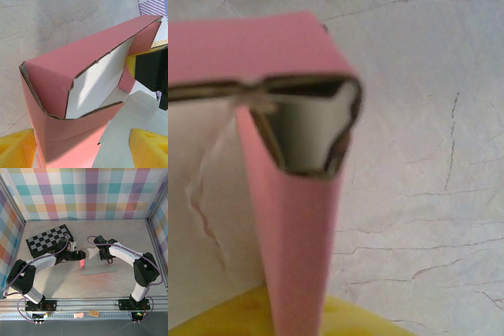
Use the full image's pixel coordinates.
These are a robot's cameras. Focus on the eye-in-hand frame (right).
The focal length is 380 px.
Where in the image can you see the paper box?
[285, 251]

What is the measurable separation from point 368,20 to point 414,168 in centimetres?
7.0

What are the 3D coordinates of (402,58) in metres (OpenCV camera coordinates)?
(0.029, -0.049, 0.175)

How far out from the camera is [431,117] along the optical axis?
18.4cm

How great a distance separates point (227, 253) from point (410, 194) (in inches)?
3.50

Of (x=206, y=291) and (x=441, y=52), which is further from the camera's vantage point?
(x=441, y=52)

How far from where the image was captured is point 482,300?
20.8cm

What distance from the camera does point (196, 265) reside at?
0.153 meters

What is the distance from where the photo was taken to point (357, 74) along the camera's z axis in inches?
6.52

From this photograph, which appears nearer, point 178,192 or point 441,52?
point 178,192

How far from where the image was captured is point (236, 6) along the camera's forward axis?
146mm

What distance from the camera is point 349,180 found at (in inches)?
6.83

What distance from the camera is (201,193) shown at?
0.493 ft

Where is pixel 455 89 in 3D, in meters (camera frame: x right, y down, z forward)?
(0.055, -0.037, 0.187)

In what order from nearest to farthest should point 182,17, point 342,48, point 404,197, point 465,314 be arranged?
1. point 182,17
2. point 342,48
3. point 404,197
4. point 465,314

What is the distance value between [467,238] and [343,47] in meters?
0.113

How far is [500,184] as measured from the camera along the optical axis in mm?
203

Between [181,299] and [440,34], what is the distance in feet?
0.541
